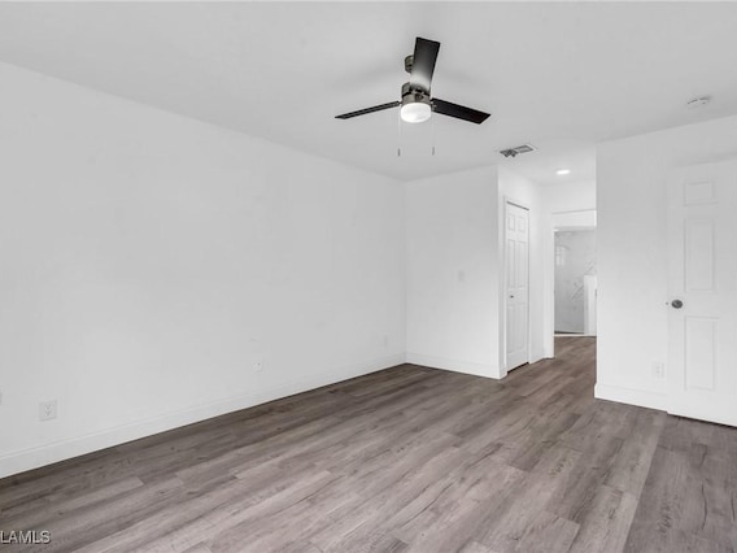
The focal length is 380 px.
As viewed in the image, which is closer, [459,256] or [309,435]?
[309,435]

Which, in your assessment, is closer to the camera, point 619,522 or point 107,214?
point 619,522

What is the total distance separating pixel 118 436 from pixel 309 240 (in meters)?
2.41

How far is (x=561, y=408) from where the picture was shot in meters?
3.52

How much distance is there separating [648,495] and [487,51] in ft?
9.04

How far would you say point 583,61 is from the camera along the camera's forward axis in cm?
232

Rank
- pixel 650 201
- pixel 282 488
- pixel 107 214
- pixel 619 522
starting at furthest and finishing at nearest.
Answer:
1. pixel 650 201
2. pixel 107 214
3. pixel 282 488
4. pixel 619 522

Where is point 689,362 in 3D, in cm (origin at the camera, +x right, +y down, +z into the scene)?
(281, 75, 323)

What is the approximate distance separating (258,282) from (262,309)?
274 millimetres

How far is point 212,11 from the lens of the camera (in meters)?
1.94

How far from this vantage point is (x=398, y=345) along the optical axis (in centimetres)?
537

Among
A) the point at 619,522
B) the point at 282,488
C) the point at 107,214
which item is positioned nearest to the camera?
the point at 619,522

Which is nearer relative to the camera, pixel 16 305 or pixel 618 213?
pixel 16 305

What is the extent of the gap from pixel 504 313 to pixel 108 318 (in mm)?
4020

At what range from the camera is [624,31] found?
202 cm

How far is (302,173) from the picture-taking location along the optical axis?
4.13 m

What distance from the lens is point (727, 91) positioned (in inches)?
106

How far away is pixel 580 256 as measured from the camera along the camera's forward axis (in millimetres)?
8244

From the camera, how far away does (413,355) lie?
537cm

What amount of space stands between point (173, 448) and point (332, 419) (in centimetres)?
124

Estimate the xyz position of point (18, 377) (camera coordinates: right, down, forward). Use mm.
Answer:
(-2242, 646, 2465)

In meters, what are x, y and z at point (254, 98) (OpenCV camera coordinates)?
(-0.86, -1.36, 2.89)

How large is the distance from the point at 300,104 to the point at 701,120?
11.2ft
